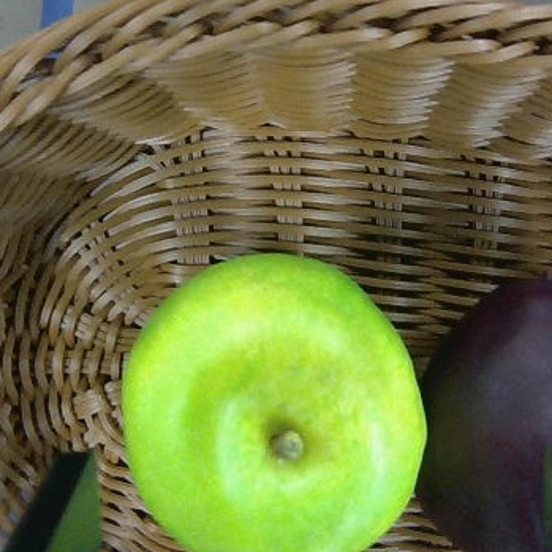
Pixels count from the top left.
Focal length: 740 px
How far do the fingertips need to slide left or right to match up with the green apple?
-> Left 0.009 m.
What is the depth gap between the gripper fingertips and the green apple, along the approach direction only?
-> 0.014 m.
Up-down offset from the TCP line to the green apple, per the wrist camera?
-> Up 0.006 m.
